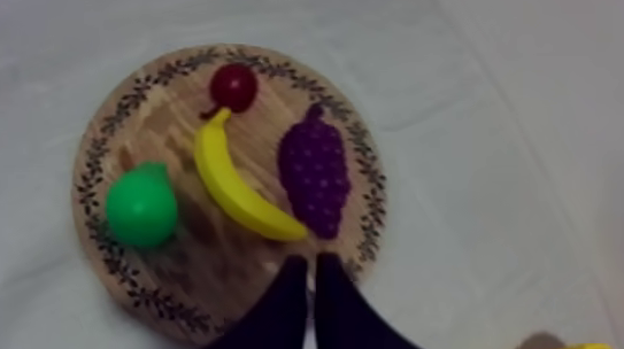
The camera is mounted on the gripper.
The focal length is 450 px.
real distance the surface at column 417, row 338 to the surface at column 166, row 245: 26.2 cm
lens-to-surface at column 417, row 338 distance: 42.3 cm
viewer distance to the surface at column 223, row 201: 38.5 cm
the surface at column 166, row 245 distance from viewpoint: 38.4 cm
direct distance the surface at column 584, row 294–the surface at column 223, row 201: 47.5 cm
the surface at column 323, row 233 depth from viewpoint: 40.7 cm
the surface at column 390, row 8 distance from the surface at column 317, row 40: 12.2 cm
